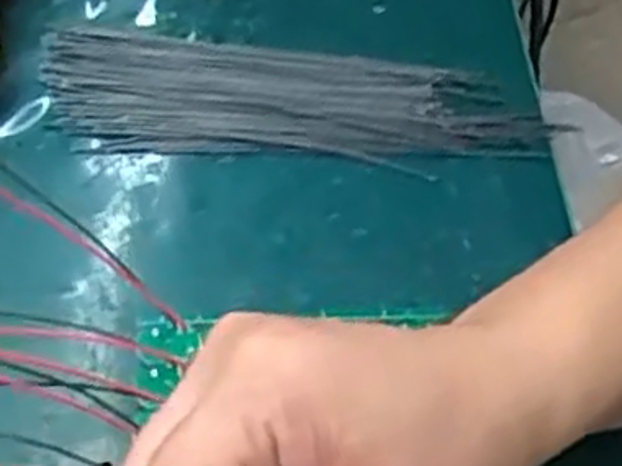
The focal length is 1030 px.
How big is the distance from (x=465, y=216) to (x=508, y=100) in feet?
0.289

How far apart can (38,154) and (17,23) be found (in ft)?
0.355

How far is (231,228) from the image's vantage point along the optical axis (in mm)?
412

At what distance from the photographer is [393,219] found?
16.46 inches

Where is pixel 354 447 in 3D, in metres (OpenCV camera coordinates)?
(0.010, 0.050, 0.240)

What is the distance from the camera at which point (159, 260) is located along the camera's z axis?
392mm

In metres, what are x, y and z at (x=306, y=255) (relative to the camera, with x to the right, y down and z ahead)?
(-0.002, 0.009, 0.401)

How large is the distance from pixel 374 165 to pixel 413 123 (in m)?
0.032

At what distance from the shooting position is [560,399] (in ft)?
0.890

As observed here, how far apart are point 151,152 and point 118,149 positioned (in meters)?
0.016

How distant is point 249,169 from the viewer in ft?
1.451

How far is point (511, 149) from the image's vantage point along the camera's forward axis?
0.457 metres

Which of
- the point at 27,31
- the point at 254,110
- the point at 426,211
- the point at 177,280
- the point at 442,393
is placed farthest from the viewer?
the point at 27,31

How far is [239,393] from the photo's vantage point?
24.1cm

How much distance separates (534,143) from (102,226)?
0.192 m

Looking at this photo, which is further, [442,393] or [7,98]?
[7,98]

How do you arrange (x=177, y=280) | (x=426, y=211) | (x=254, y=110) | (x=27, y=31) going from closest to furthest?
(x=177, y=280), (x=426, y=211), (x=254, y=110), (x=27, y=31)

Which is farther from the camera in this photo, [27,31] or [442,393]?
[27,31]

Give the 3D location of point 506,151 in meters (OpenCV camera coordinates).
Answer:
(0.085, -0.036, 0.456)

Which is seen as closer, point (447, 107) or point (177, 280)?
point (177, 280)

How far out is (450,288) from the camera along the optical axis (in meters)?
0.391

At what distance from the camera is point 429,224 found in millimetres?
415
